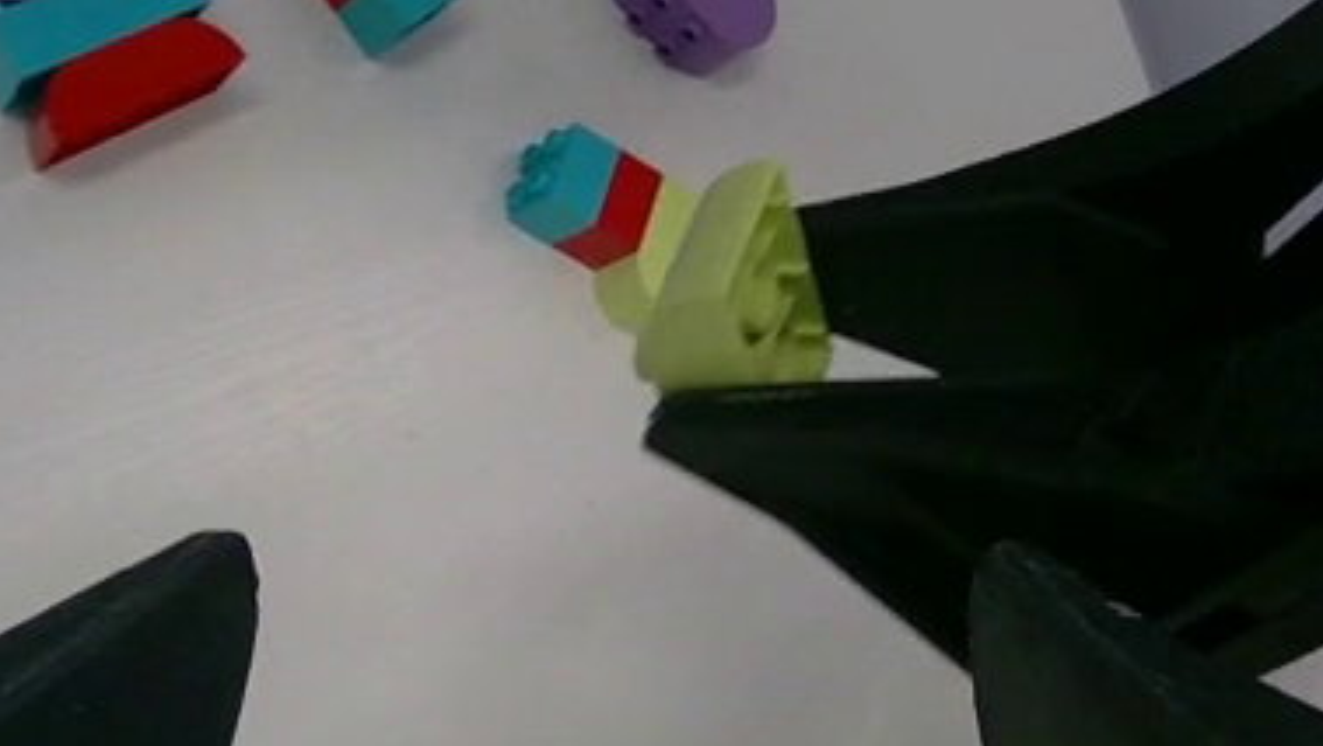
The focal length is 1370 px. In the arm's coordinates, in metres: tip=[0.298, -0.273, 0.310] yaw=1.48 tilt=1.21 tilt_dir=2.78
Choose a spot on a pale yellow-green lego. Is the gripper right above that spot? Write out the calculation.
Pale yellow-green lego: pixel (740, 320)
Going straight down, the gripper lands at: (49, 669)
Error right in the image: about 0.050 m
Error up in the image: about 0.046 m
Image right, in the arm's axes = (cos(yaw), sin(yaw)) = (cos(1.48), sin(1.48)) = (0.091, 0.996)
Image up, in the arm's axes = (-sin(yaw), cos(yaw)) = (-0.996, 0.091)
Move = error right * image right + error up * image up = 0.050 * (0.091, 0.996) + 0.046 * (-0.996, 0.091) = (-0.041, 0.054) m
Goal = tip + move = (0.298, -0.273) + (-0.041, 0.054) = (0.257, -0.219) m
Distance to move = sqrt((-0.041)^2 + 0.054^2) = 0.068 m
Lined up (within 0.02 m)? 0.068 >= 0.02, so no
